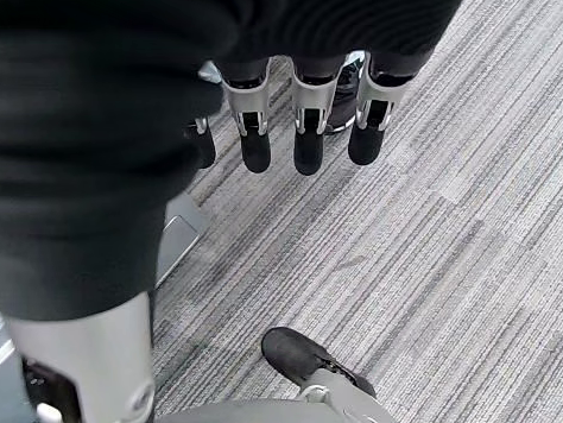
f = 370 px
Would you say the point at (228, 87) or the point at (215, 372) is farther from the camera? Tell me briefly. Probably the point at (215, 372).
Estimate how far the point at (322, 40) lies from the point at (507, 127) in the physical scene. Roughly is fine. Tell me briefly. 69 cm or so.
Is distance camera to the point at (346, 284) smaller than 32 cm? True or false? False
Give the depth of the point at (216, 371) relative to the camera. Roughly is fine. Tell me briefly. Depth: 54 cm.
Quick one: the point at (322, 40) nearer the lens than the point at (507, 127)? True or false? True
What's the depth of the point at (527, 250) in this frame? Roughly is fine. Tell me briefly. About 58 cm.
